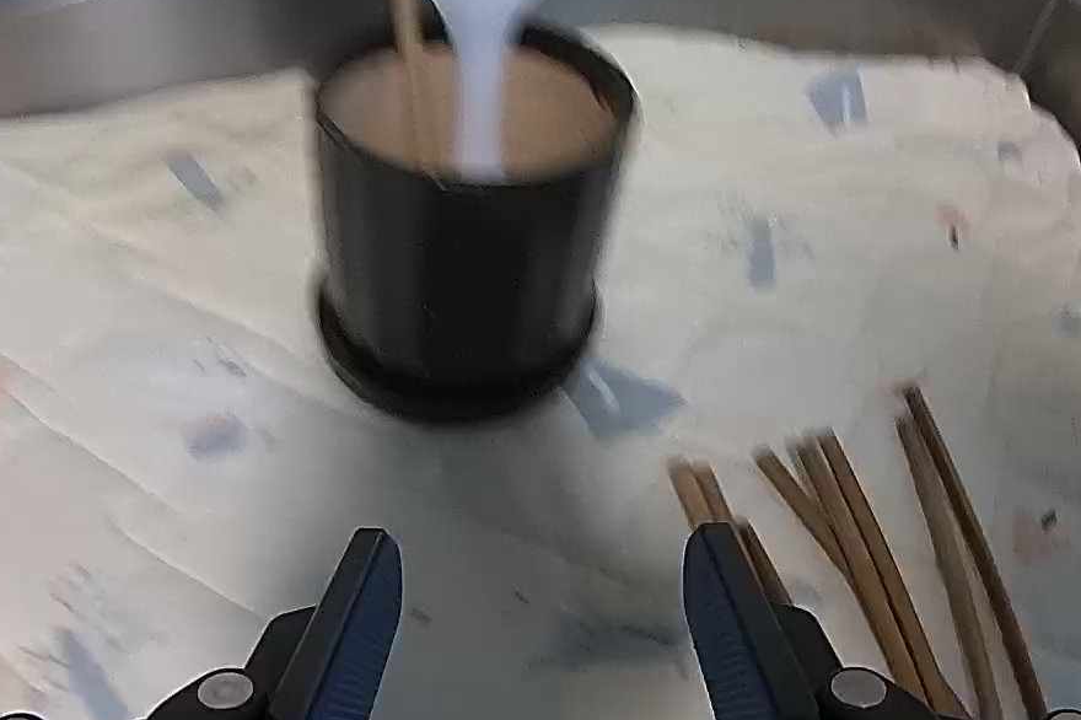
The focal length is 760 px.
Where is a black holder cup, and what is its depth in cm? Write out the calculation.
Location: (455, 299)
Edges: (322, 227), (607, 220)
Size in pixels = √((607 − 322)² + (227 − 220)²) = 285 px
True size ≈ 9.0 cm
Depth = focal length × true size ÷ size in pixels = 760 × 9.0 ÷ 285 = 24.0 cm
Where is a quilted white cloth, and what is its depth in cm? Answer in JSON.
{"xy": [59, 444], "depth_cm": 24.3}
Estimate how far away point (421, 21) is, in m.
0.250
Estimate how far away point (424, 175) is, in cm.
19.5
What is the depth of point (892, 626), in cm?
22.9
